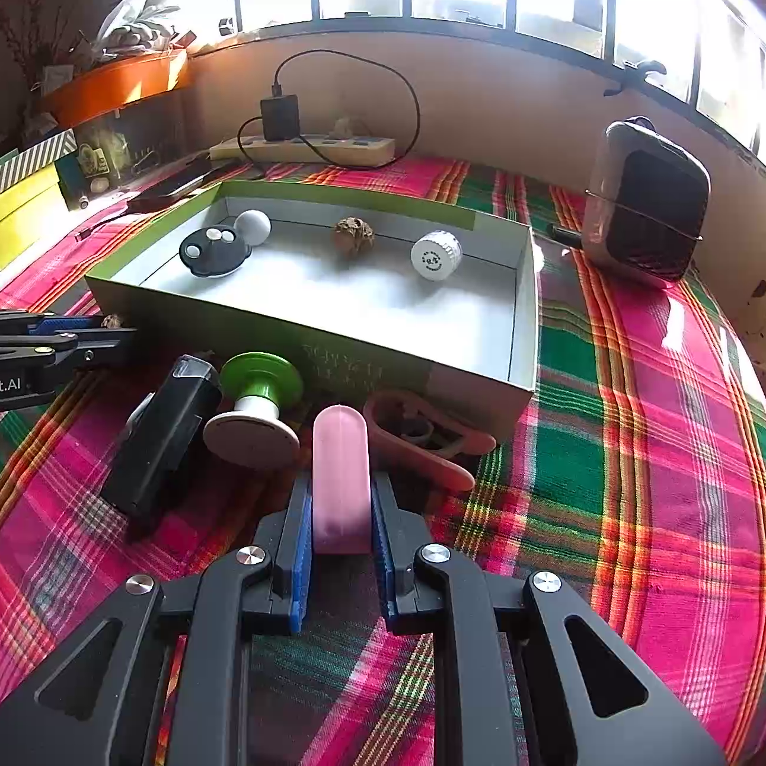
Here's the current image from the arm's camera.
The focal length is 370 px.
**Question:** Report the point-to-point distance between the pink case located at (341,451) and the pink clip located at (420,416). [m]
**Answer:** Around 0.035 meters

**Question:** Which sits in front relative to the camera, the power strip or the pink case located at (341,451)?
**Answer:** The pink case

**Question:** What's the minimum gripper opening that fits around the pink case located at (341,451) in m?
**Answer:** Around 0.017 meters

